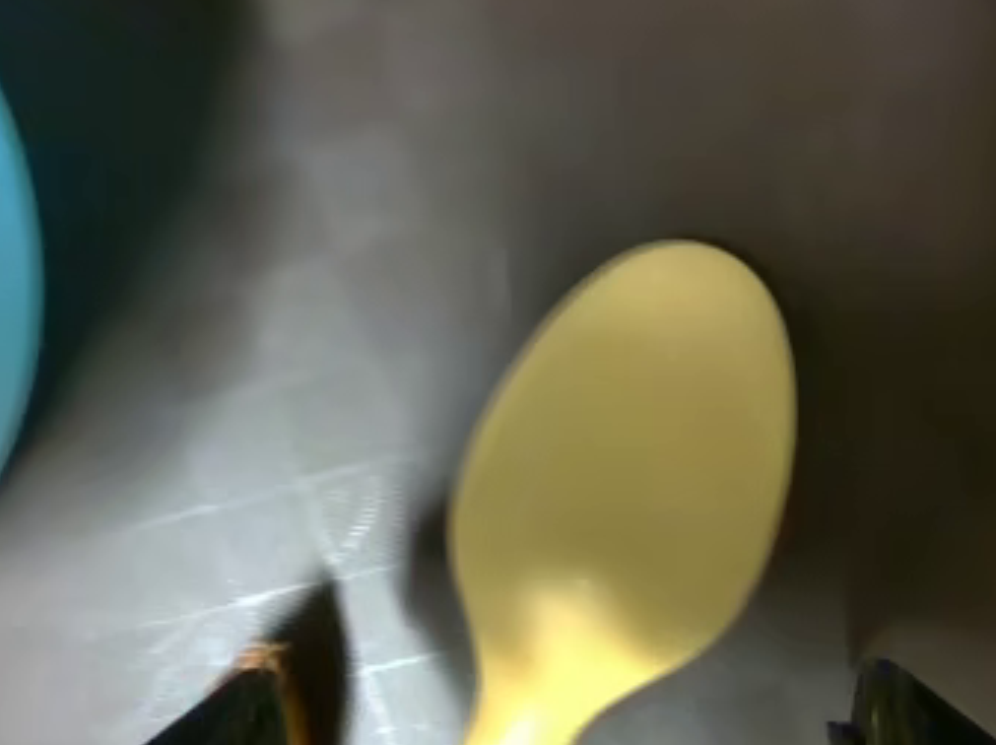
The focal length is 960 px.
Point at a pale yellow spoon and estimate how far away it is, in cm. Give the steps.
Location: (622, 489)
Opposite edges: (455, 567), (719, 633)
Span in the image = sqrt((719 - 455)^2 + (633 - 567)^2) = 272 px
Real span: about 3.0 cm
Depth = focal length * real span / span in the image = 960 * 3.0 / 272 = 10.6 cm
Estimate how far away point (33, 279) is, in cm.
11.3
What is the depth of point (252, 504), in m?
0.119
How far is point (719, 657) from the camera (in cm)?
11.5
